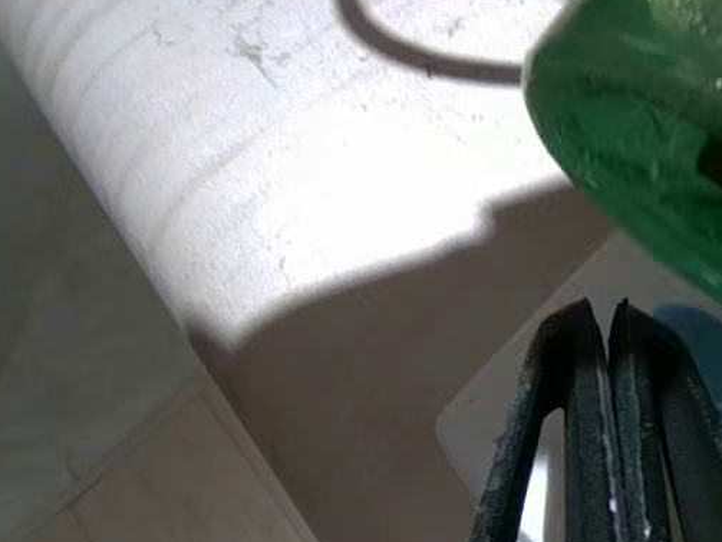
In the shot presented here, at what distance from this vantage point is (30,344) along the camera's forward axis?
121.9cm

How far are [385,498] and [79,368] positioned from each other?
105.3 centimetres

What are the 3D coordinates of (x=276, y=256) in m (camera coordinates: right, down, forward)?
(-0.017, -0.003, 0.211)

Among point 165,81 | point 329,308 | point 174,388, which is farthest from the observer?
point 174,388

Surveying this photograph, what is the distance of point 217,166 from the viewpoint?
23.3 centimetres

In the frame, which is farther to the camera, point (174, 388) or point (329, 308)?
point (174, 388)

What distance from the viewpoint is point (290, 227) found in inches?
8.38

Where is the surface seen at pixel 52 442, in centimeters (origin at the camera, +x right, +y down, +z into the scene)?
(-35.1, 20.1, 113.6)

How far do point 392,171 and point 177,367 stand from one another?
3.066 ft

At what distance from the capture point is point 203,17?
0.861ft

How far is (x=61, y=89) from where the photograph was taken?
0.910 ft

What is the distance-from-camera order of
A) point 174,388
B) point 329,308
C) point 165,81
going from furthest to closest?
point 174,388 > point 165,81 > point 329,308

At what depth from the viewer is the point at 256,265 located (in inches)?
8.33

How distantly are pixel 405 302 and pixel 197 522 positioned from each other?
0.876 m

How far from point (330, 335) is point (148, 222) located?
2.59 inches

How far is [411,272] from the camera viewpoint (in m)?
0.192

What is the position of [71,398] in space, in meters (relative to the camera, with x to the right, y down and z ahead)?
(-0.333, 0.153, 1.153)

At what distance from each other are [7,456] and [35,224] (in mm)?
315

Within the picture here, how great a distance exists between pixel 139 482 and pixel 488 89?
36.83 inches

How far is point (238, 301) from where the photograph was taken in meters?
0.209

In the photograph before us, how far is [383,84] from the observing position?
221mm

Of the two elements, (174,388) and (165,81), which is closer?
(165,81)
